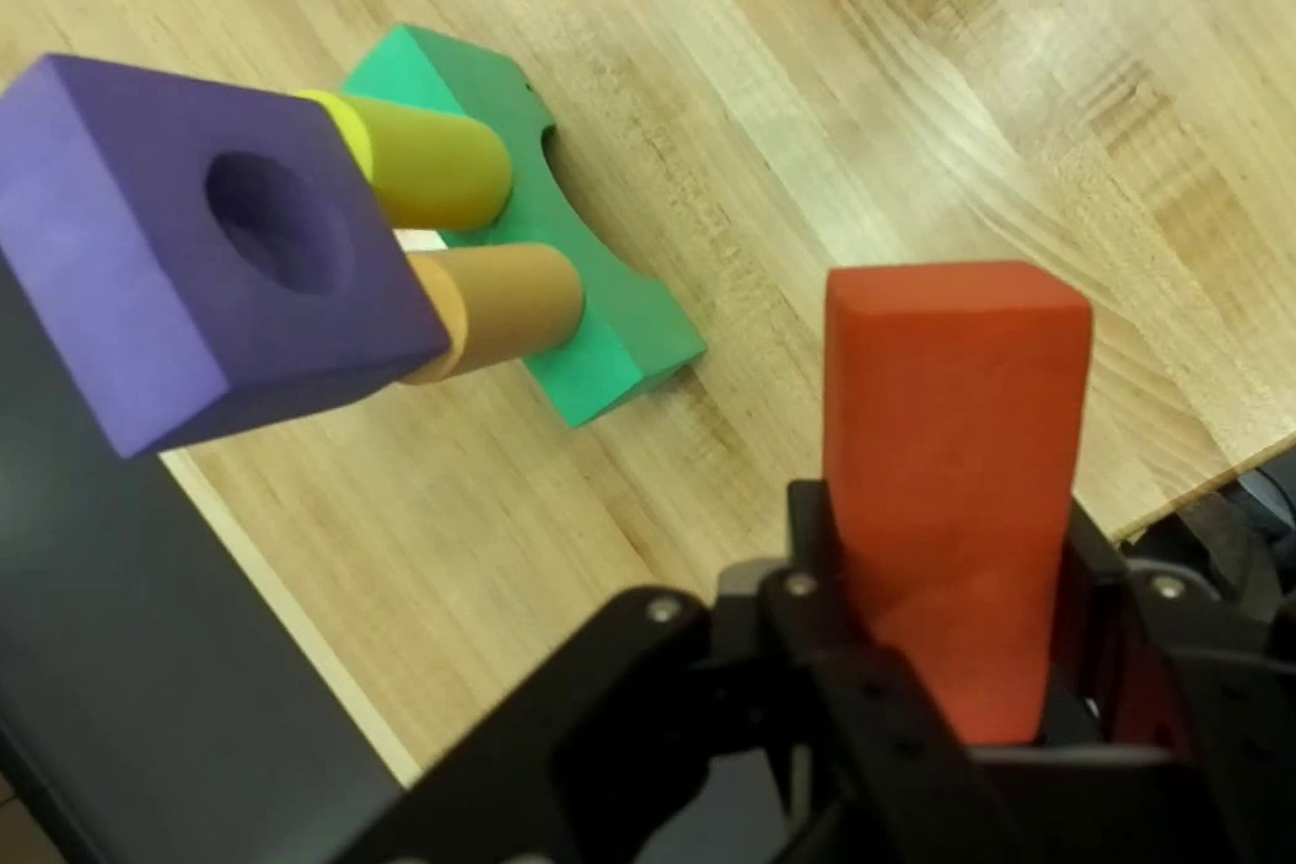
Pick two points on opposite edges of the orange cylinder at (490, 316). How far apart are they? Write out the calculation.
Actual size ≈ 3.6 cm
Edge pixels: (485, 248), (494, 365)
Size in pixels = √((494 - 485)² + (365 - 248)²) = 117 px
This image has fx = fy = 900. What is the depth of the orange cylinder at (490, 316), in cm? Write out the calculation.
Distance = focal length × actual size / size in pixels = 900 × 3.6 / 117 = 27.7 cm
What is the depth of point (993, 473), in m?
0.14
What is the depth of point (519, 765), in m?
0.09
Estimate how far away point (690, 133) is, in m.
0.38
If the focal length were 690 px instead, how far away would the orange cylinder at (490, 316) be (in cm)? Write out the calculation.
Distance = focal length × actual size / size in pixels = 690 × 3.6 / 117 = 21.2 cm
